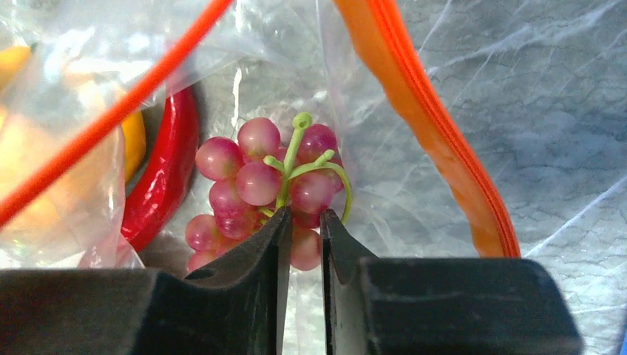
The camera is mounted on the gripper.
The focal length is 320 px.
The pepper seen at x=155, y=197 is positioned to the gripper's left.
The axial distance from the jaws to the pepper seen at x=155, y=197 is 20 millimetres.
